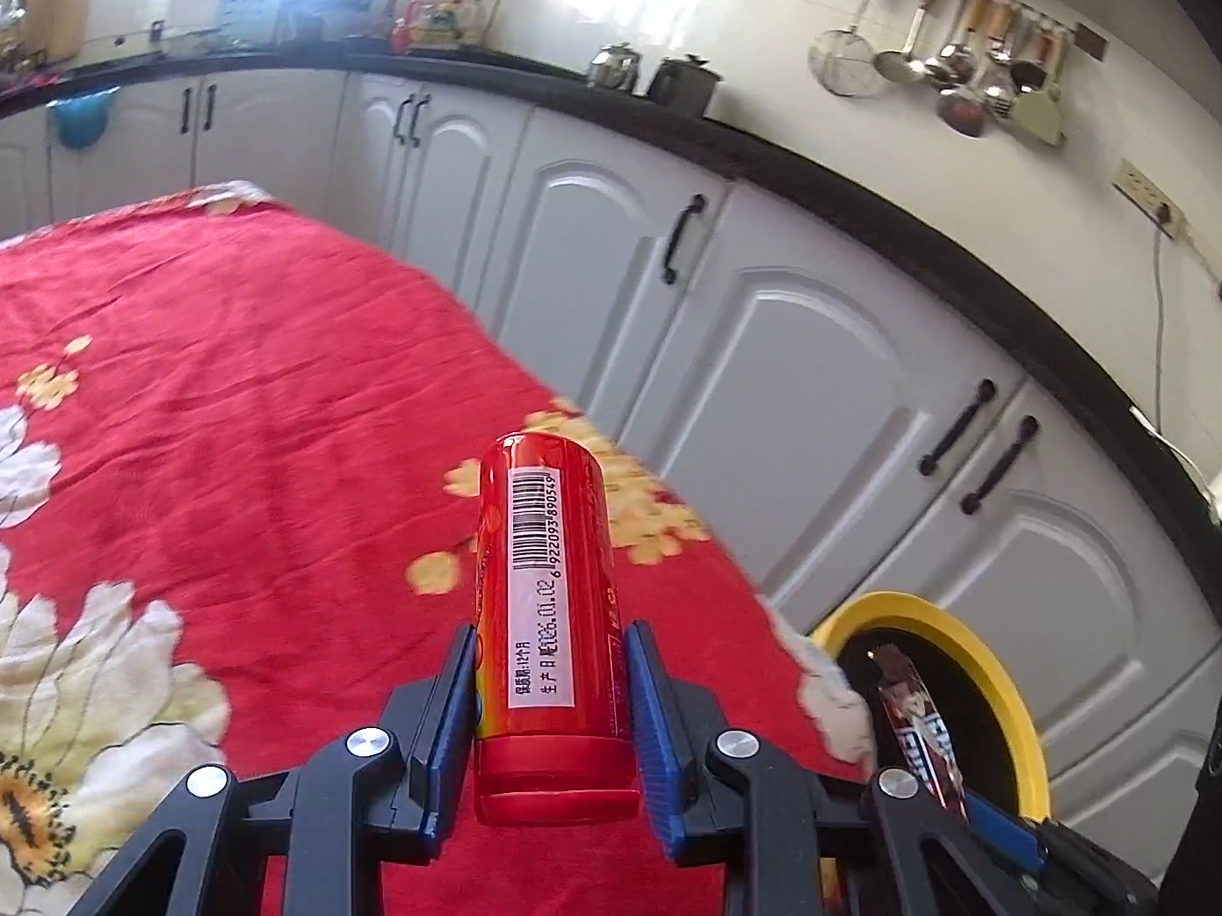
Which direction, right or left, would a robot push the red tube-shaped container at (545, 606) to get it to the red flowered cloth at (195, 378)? left
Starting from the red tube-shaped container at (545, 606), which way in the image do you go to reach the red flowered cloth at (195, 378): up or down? up
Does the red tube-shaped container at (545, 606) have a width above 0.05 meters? no
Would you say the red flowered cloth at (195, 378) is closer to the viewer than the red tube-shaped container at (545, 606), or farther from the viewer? farther
